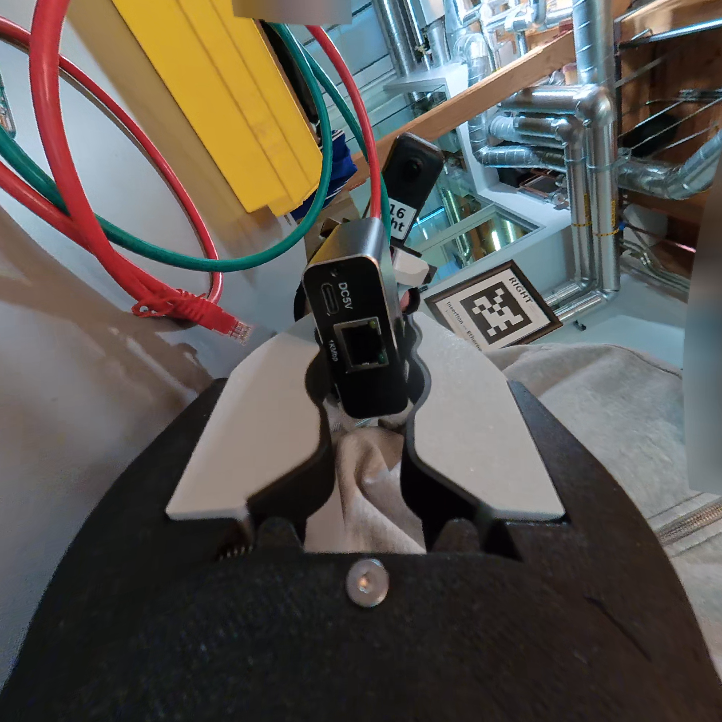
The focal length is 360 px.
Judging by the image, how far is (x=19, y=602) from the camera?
0.263 feet

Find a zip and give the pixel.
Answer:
(703, 517)

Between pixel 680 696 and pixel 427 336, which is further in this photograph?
pixel 427 336

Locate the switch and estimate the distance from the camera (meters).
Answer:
(355, 327), 0.105 meters

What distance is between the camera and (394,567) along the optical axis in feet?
0.176

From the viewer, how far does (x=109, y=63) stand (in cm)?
23.9

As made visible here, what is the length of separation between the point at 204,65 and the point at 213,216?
0.533 ft

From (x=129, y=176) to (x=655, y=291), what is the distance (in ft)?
12.580

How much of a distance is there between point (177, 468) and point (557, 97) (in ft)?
10.486

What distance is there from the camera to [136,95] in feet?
0.845

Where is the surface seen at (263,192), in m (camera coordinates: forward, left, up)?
(0.376, 0.104, 0.184)

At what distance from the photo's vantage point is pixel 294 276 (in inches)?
18.12

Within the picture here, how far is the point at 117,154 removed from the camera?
0.196m

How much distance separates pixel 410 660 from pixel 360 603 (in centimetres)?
1.1

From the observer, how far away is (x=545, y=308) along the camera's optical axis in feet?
3.257

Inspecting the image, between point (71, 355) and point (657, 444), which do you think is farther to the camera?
point (657, 444)

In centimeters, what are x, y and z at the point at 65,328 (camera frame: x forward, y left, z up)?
(11.8, 9.5, 1.2)

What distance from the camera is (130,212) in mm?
181
